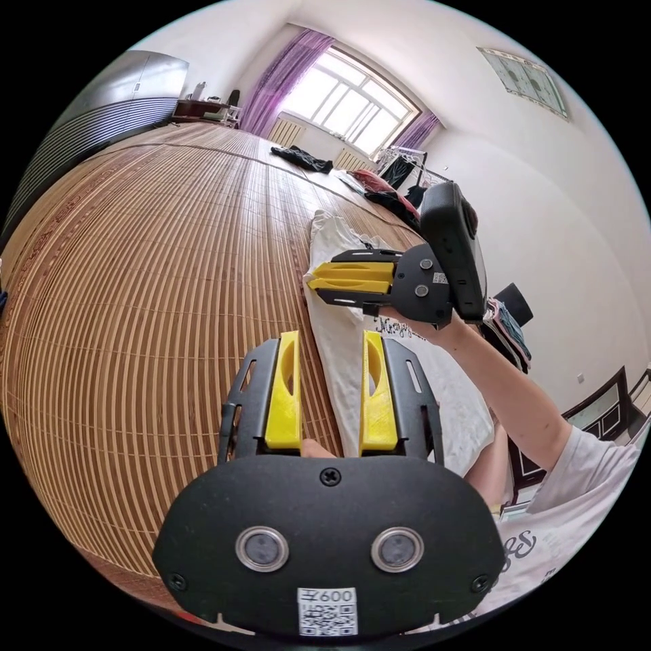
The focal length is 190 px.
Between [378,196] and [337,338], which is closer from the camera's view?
[337,338]

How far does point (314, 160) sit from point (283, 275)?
1932mm

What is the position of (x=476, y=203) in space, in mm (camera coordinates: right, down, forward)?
(3694, -3244, 3228)

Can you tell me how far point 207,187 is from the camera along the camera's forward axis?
1.751ft

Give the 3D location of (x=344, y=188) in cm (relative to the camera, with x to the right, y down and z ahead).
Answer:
(15.0, -137.4, 152.2)

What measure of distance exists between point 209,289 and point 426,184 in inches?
219.42

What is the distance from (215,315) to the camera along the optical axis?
35.2cm

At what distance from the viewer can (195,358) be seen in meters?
0.29

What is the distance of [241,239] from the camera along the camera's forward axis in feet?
1.64

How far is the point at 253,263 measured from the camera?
47.9cm

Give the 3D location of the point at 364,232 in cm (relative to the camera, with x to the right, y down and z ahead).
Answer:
(21.8, -60.8, 106.0)

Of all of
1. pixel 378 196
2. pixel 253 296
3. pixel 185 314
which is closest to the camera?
pixel 185 314

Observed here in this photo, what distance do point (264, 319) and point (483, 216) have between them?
216.09 inches

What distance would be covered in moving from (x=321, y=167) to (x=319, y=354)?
82.69 inches

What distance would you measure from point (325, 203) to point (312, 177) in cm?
54.2

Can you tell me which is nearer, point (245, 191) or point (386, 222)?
point (245, 191)

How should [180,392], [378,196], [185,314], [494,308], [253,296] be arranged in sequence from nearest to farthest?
[180,392], [185,314], [253,296], [494,308], [378,196]

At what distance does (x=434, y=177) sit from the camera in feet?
11.96

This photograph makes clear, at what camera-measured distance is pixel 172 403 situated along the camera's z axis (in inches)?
9.21

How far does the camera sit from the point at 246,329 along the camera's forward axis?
0.38 m

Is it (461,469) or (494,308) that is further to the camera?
(494,308)

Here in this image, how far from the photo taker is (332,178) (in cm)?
160.6

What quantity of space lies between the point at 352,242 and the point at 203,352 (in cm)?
81.5
